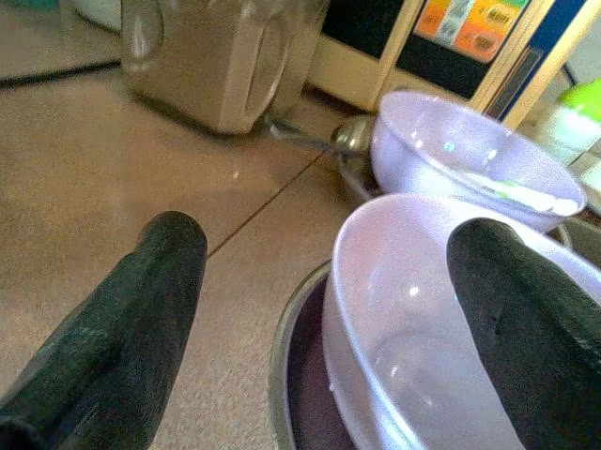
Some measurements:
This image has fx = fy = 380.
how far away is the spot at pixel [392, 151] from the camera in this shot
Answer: Estimated at 22.3 centimetres.
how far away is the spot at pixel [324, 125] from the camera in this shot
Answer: Estimated at 33.8 centimetres.
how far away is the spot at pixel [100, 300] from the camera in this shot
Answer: Estimated at 6.4 centimetres.
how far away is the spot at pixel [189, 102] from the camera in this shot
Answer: Estimated at 25.7 centimetres.
